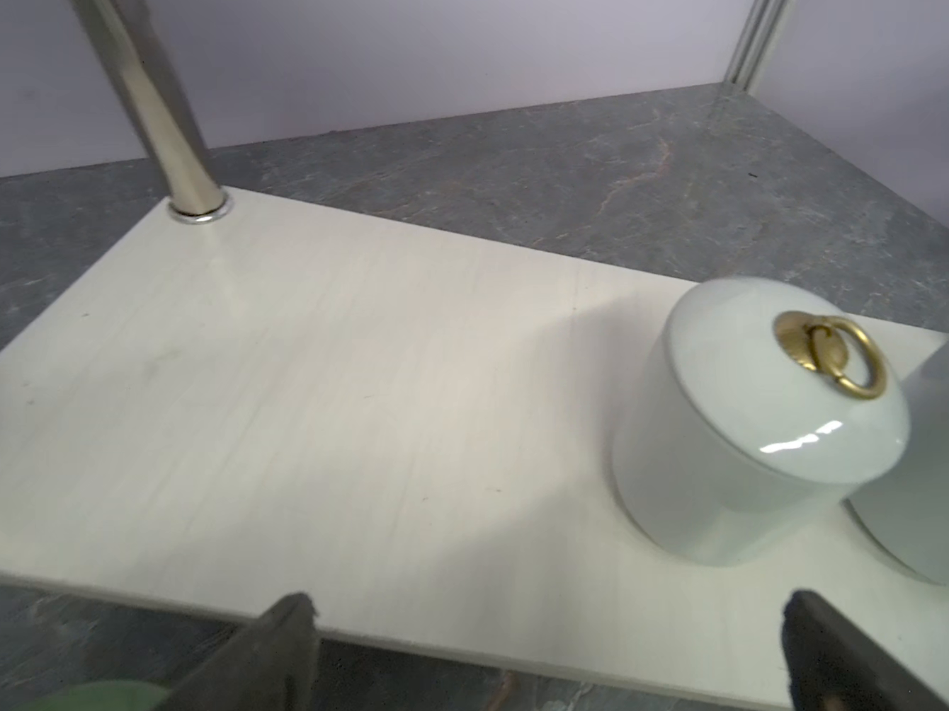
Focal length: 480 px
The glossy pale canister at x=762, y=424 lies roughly 7.4 centimetres from the fingertips.
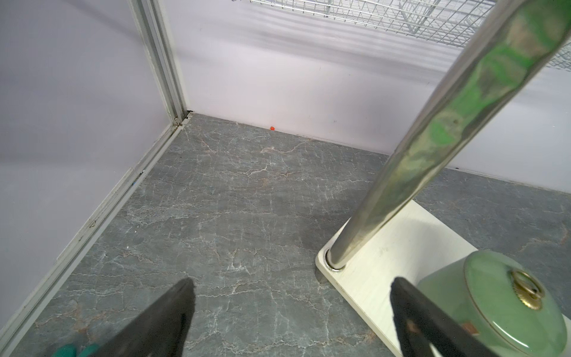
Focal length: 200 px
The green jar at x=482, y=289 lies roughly 19.5 centimetres from the fingertips.
